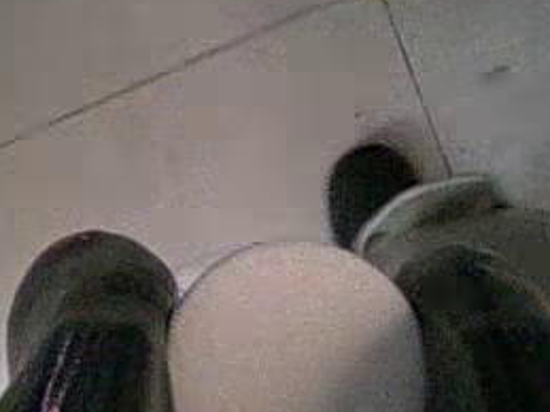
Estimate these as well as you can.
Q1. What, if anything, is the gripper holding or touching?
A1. A pale, rounded object lies between the fingers, but it is unclear whether they are gripping it.

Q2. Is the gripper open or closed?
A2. The gripper appears to be open, with its fingers apart.

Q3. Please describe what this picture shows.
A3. The blurry picture looks down at a pale tiled floor with dark seams, with dark rounded shapes that appear to be gripper fingers on either side of a pale, rounded object in the foreground.

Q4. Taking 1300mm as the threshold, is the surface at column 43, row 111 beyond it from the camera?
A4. No

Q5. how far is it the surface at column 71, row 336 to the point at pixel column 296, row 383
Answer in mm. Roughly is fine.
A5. About 23mm

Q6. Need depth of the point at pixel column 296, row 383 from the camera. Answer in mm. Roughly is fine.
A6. About 84mm

